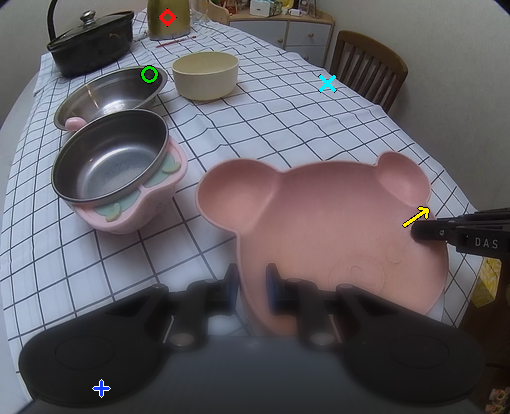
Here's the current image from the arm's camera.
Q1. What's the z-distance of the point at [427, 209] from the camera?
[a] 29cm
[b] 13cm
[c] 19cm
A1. c

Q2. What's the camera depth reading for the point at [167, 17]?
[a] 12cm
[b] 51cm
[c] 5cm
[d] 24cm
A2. b

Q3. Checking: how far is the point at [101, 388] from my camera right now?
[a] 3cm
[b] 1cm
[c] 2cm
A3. a

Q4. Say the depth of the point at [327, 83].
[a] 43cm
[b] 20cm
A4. a

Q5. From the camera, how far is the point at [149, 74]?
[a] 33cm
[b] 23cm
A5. a

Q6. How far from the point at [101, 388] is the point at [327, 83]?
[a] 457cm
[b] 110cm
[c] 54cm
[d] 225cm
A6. c

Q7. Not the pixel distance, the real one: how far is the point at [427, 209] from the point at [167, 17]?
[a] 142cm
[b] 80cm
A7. b

